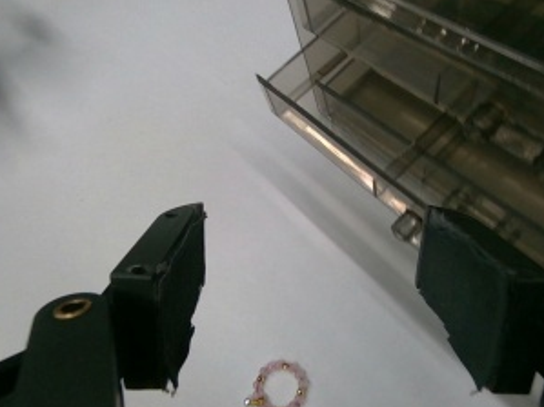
**Question:** Pixel 362,126 and pixel 102,246: which is further from the camera?
**Answer:** pixel 102,246

**Question:** Pixel 299,75 and pixel 164,355: which is further from the camera?
**Answer:** pixel 299,75

**Question:** Pixel 186,189 and pixel 171,338: which is further from the camera?
**Answer:** pixel 186,189

**Question:** Report the depth value at pixel 4,39. I need it in inches. Number only.
**Answer:** 16

